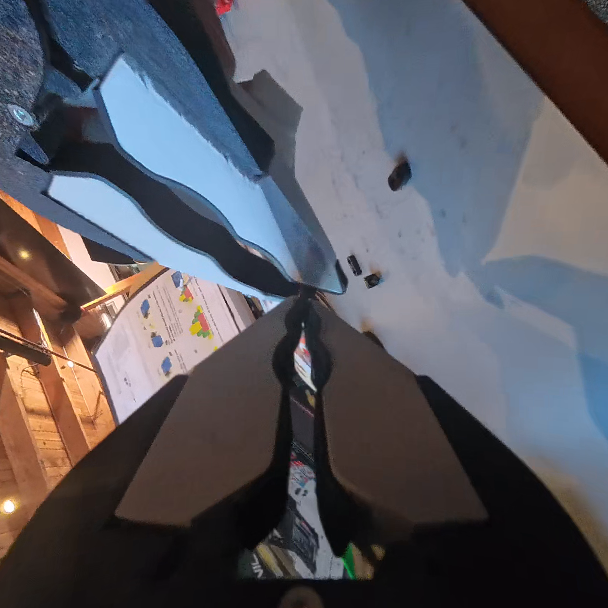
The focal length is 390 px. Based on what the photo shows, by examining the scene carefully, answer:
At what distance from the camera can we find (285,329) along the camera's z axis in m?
0.11

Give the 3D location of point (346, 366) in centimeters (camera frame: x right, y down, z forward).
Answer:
(1.1, 1.6, 9.7)

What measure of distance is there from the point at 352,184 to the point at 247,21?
137 mm

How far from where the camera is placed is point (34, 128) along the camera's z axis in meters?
0.11

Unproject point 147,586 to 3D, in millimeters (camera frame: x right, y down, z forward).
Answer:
(-22, 40, 52)

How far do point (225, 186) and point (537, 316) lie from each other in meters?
0.12

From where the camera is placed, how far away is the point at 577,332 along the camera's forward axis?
130 mm

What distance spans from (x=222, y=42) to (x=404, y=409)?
11.6cm

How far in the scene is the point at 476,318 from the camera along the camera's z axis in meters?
0.18

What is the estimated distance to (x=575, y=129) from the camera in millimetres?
105

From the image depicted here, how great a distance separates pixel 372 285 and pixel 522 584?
8.37 inches

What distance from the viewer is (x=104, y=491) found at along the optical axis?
0.07 metres

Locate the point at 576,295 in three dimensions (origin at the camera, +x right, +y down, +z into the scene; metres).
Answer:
(0.086, -0.002, 0.124)

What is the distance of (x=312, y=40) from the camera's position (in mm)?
209

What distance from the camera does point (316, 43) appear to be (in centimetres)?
20.7

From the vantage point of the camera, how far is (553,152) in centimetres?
11.3
